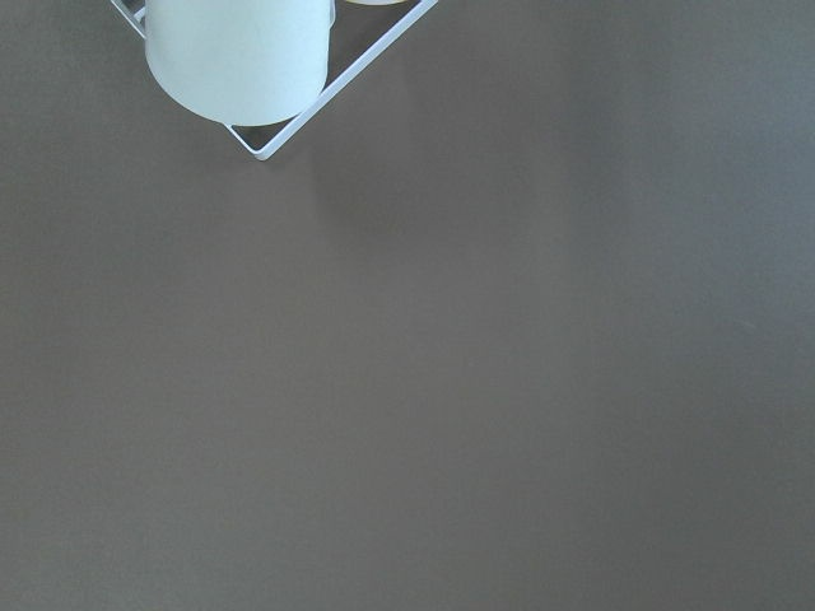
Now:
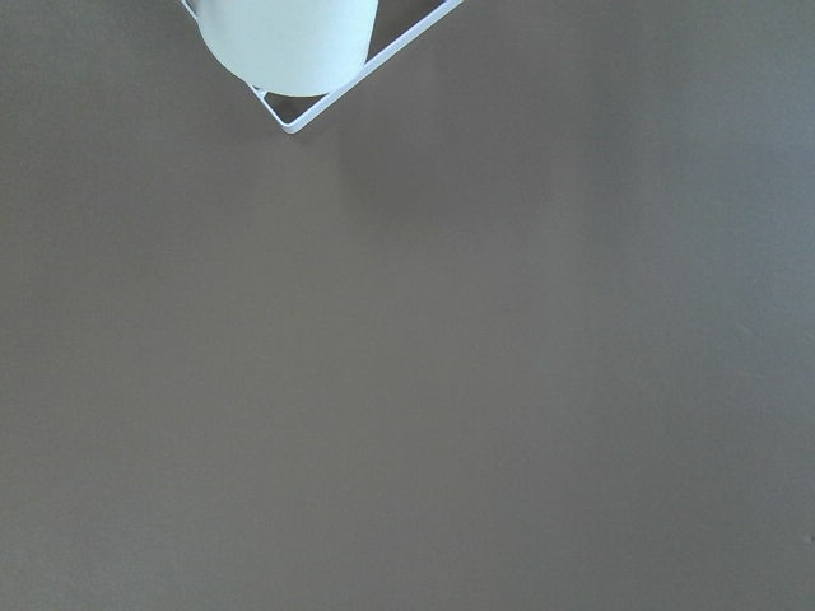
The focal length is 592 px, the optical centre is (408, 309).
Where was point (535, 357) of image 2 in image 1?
[531, 370]
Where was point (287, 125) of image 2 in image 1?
[257, 152]
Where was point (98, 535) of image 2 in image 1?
[96, 584]
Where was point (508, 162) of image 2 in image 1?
[488, 171]
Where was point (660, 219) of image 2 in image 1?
[651, 218]
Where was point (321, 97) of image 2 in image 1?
[287, 122]
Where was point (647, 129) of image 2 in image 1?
[630, 125]
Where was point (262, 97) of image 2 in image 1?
[230, 127]
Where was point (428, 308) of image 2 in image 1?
[416, 328]
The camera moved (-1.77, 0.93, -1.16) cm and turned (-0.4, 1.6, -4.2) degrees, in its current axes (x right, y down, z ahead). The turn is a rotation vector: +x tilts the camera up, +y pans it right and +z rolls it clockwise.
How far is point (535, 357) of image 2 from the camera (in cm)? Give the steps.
Same point in image 1: (531, 370)
Lens distortion: small
Without the rotation = (531, 370) rotated by (0.4, -1.6, 4.2) degrees = (509, 374)
Parallax in x = 509 - 535 = -26 px
Pixels from centre = 509 - 408 = 101 px
Depth = (focal length * move right - pixels from centre * move ahead) / parallax = (592 * (-1.77) - 101 * (-1.16)) / (-26) = (-1047.84 - (-117.16)) / (-26) = -930.68 / (-26) = 35.8 cm
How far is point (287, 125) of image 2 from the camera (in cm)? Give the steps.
Same point in image 1: (257, 152)
Lens distortion: small
Without the rotation = (257, 152) rotated by (0.4, -1.6, 4.2) degrees = (251, 135)
Parallax in x = 251 - 287 = -36 px
Pixels from centre = 251 - 408 = -157 px
Depth = (focal length * move right - pixels from centre * move ahead) / parallax = (592 * (-1.77) - (-157) * (-1.16)) / (-36) = (-1047.84 - 182.12) / (-36) = -1229.96 / (-36) = 34.2 cm
